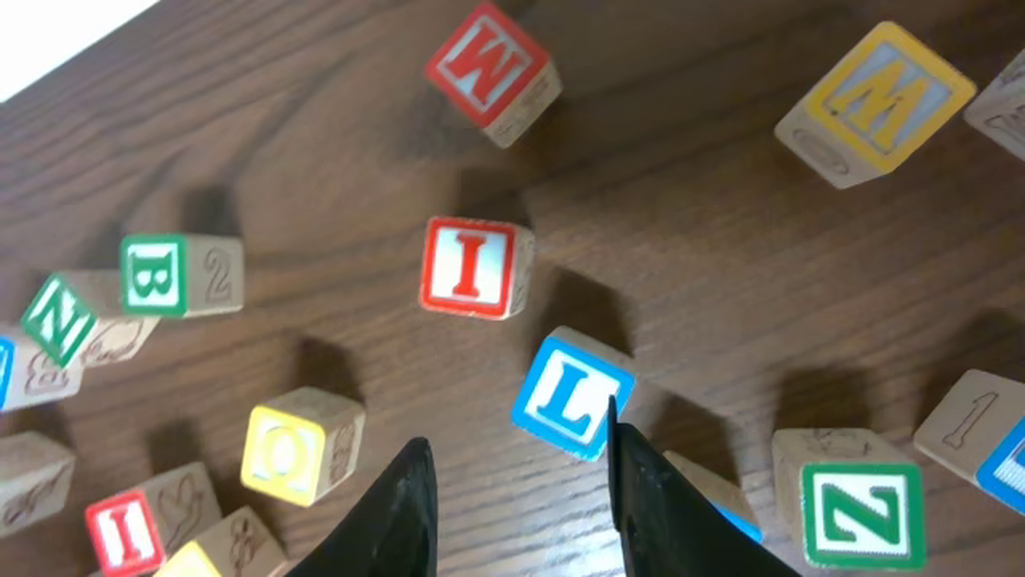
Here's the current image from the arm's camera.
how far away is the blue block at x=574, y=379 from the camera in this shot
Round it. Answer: Roughly 16 cm from the viewpoint.
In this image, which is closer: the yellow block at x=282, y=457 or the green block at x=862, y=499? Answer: The green block is the nearer one.
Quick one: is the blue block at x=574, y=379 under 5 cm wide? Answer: Yes
